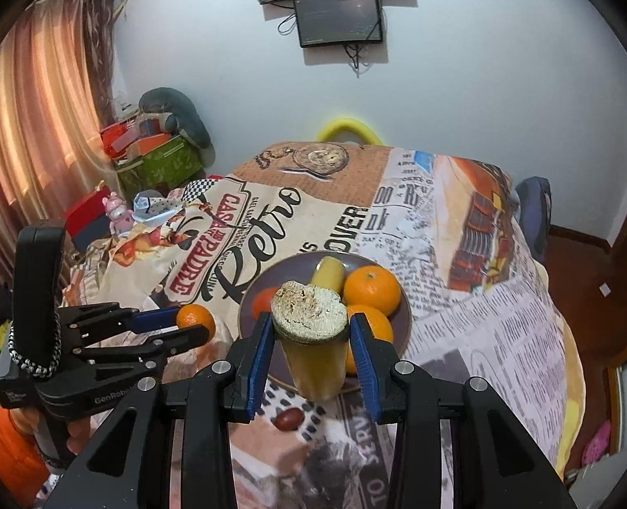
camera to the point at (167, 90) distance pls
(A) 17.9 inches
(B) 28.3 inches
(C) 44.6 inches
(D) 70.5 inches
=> (C)
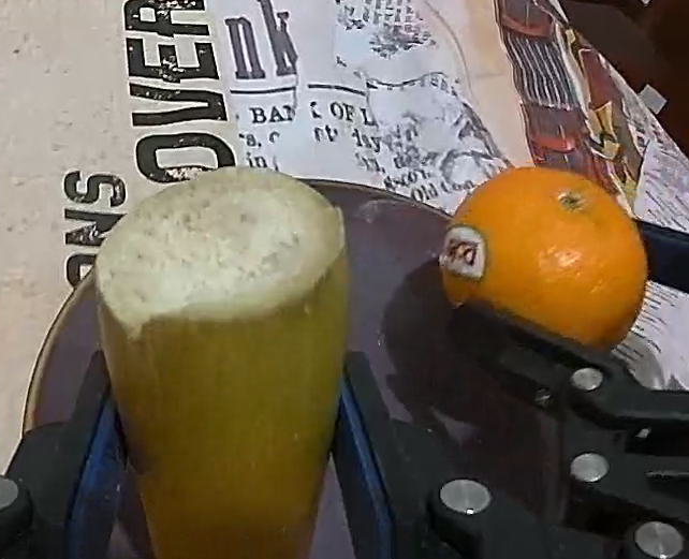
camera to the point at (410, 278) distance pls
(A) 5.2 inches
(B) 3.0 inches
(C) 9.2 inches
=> (C)
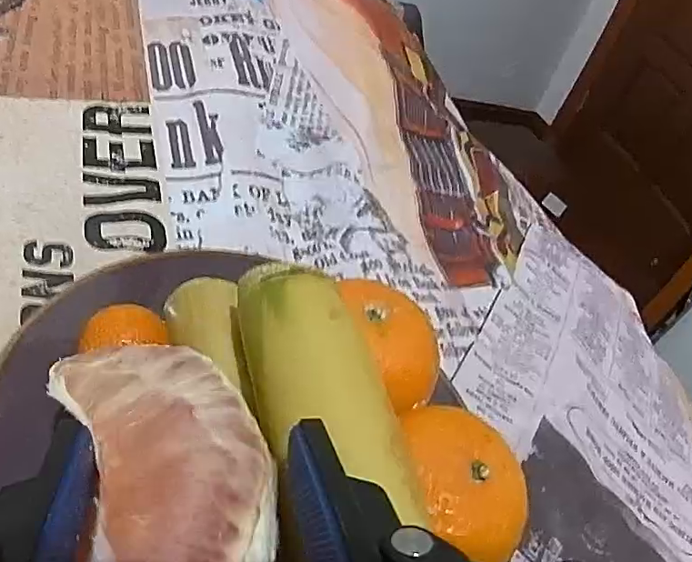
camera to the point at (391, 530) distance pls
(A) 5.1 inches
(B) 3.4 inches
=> (B)
